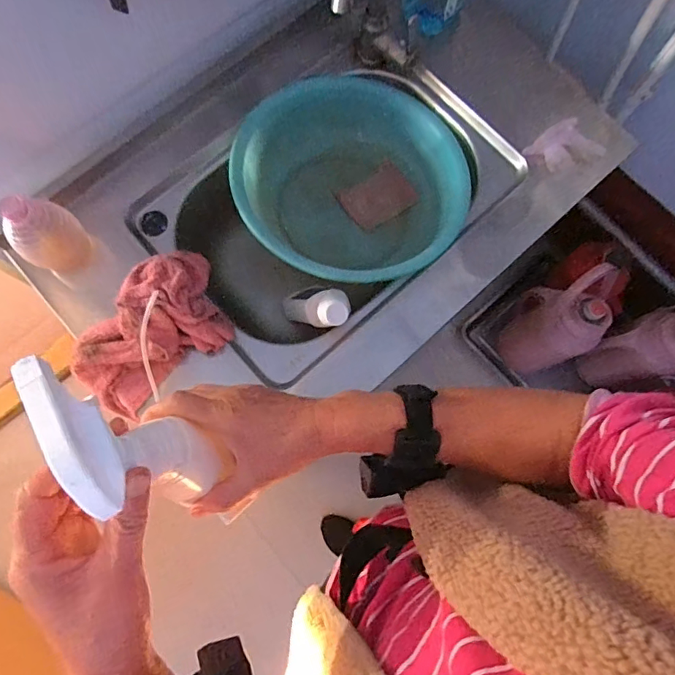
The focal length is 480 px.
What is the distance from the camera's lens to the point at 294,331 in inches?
32.23

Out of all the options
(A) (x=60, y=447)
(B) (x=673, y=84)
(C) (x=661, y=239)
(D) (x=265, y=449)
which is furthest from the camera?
(C) (x=661, y=239)

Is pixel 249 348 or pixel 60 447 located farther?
pixel 249 348

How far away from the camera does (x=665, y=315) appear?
44.28 inches

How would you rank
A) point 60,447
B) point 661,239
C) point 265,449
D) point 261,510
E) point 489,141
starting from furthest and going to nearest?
point 261,510 → point 661,239 → point 489,141 → point 265,449 → point 60,447

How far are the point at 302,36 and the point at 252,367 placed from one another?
1.692ft

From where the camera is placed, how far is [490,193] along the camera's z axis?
0.71 metres

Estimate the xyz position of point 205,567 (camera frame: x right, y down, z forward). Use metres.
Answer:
(-0.335, 0.586, 1.217)

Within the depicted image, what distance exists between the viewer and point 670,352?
1089mm

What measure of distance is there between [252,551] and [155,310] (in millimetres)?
913

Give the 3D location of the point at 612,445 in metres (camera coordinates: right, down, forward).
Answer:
(0.180, 0.070, 0.312)

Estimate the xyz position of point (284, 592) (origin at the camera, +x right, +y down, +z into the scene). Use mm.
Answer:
(-140, 674, 1263)

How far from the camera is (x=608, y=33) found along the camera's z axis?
881 millimetres

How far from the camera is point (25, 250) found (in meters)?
0.60

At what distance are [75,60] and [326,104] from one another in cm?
36.3

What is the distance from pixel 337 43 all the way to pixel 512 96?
0.970 feet

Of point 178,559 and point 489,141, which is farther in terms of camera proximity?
point 178,559

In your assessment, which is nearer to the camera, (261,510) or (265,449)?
(265,449)

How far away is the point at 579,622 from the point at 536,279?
1.32 metres

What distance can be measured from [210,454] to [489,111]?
2.450 ft

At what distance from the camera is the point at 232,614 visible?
1211 millimetres

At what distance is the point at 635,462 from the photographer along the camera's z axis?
29.7 cm

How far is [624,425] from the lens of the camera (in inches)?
12.40
